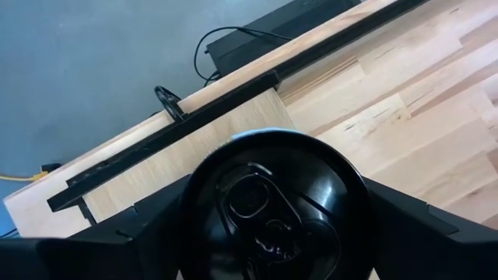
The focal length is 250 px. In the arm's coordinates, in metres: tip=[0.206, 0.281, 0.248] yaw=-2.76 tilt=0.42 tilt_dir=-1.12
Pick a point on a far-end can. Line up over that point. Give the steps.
Far-end can: at (274, 204)
Going straight down, the gripper lands at: (273, 186)
Error right in the picture ~ -0.001 m
Error up in the picture ~ -0.004 m
Picture right, in the arm's axes = (cos(yaw), sin(yaw)) = (cos(-2.76), sin(-2.76)) = (-0.928, -0.372)
Picture up, in the arm's axes = (-sin(yaw), cos(yaw)) = (0.372, -0.928)
Move = error right * picture right + error up * picture up = -0.001 * (-0.928, -0.372) + (-0.004) * (0.372, -0.928) = (-0.001, 0.004) m
Goal = tip + move = (0.206, 0.281) + (-0.001, 0.004) = (0.205, 0.285) m
Length of the move = sqrt((-0.001)**2 + 0.004**2) = 0.004 m
Already lined up (within 0.02 m)? 0.004 < 0.02, so yes
